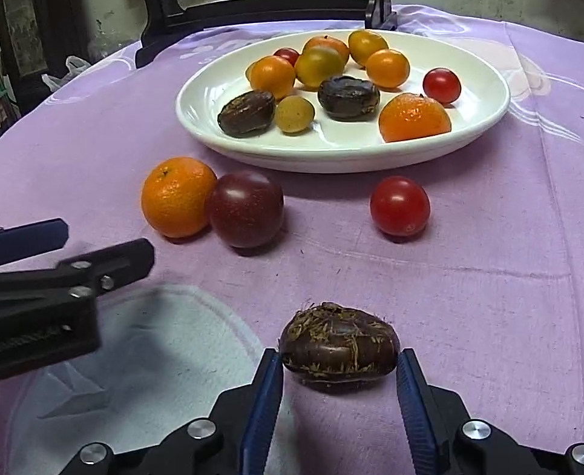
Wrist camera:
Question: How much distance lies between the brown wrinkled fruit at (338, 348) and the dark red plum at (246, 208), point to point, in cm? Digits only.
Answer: 8.3

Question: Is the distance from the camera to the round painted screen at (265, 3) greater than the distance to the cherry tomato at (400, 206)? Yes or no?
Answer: yes

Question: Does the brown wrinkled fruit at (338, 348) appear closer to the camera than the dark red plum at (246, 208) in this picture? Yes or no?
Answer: yes

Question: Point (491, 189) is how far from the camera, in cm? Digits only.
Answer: 19.9

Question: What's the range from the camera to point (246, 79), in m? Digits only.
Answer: 0.330

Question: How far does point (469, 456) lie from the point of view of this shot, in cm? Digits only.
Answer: 6.5

